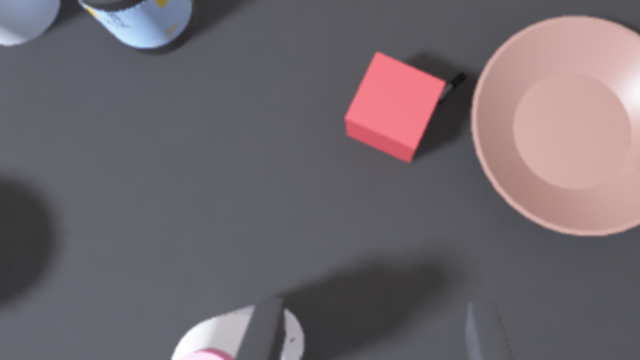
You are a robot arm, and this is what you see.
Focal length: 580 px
- the cube at pixel (392, 106) to the bolt at pixel (450, 86) straight line: 0.061 m
- depth reading for the cube at pixel (392, 106): 0.349 m
- viewer distance to the surface at (334, 37): 0.407 m
- range to the bolt at pixel (450, 86): 0.387 m
- the plate at pixel (582, 125) depth: 0.380 m
